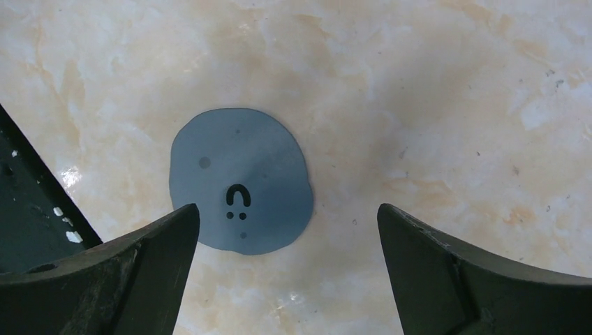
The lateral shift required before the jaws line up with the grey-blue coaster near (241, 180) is 28 millimeters left.
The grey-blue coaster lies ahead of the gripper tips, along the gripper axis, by 27 millimeters.
